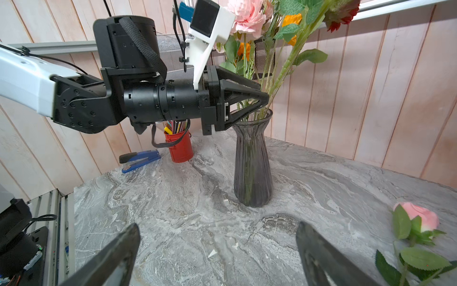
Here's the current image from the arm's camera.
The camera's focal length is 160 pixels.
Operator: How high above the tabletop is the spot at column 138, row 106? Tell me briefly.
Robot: The spot at column 138, row 106 is 28.7 cm above the tabletop.
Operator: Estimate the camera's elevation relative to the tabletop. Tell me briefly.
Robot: The camera is 32.6 cm above the tabletop.
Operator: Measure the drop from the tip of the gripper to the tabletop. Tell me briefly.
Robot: To bring its tips level with the tabletop, the hand must descend 24.0 cm.
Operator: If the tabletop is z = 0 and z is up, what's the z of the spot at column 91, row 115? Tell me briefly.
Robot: Relative to the tabletop, the height of the spot at column 91, row 115 is 28.7 cm.
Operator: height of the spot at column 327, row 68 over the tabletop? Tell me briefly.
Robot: Relative to the tabletop, the height of the spot at column 327, row 68 is 25.4 cm.
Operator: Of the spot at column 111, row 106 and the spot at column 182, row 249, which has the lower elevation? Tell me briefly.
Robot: The one that's lower is the spot at column 182, row 249.
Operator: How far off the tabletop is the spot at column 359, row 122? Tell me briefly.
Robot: Relative to the tabletop, the height of the spot at column 359, row 122 is 11.1 cm.
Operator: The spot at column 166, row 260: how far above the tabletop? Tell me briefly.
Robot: Relative to the tabletop, the height of the spot at column 166, row 260 is 0.0 cm.
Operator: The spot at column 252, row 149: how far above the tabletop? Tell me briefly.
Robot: Measured up from the tabletop, the spot at column 252, row 149 is at 14.8 cm.
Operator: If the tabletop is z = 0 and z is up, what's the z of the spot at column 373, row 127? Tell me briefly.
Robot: Relative to the tabletop, the height of the spot at column 373, row 127 is 10.1 cm.
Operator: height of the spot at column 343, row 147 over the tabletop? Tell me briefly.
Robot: Relative to the tabletop, the height of the spot at column 343, row 147 is 2.8 cm.
